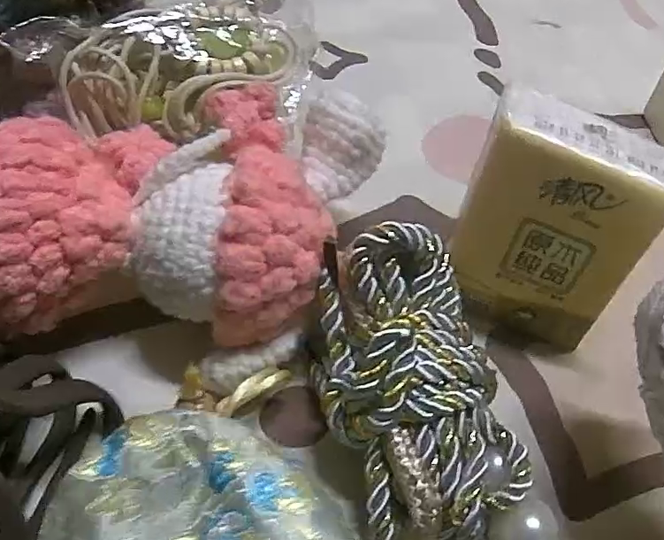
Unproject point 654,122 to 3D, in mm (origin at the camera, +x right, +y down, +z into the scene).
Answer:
(168, -86, 313)

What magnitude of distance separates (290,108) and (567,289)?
99 mm

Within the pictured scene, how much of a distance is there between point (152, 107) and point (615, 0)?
13.71 inches

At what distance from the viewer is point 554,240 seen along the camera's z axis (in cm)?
18.5

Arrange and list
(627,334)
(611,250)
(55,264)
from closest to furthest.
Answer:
(55,264) → (611,250) → (627,334)

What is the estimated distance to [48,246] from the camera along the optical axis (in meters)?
0.16

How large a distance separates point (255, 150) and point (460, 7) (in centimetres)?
21.2

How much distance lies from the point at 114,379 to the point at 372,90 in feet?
0.54

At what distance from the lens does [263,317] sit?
6.74 inches

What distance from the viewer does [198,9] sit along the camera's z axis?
206 mm

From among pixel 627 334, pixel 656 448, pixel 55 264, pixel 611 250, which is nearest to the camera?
pixel 55 264

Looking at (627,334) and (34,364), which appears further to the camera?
(627,334)

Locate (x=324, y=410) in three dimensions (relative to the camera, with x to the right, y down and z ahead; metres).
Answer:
(-0.002, 0.036, 0.170)

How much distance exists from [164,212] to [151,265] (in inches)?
0.56

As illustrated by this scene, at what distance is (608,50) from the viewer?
35.1cm

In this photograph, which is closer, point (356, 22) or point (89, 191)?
point (89, 191)

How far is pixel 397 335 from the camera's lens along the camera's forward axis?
172mm

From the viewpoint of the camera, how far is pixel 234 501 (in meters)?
0.13

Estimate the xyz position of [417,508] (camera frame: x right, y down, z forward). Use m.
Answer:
(0.022, 0.058, 0.156)

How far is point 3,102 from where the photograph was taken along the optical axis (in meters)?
0.20

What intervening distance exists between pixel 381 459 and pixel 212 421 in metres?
0.05

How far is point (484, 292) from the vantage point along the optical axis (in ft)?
0.68

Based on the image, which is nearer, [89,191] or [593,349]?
[89,191]
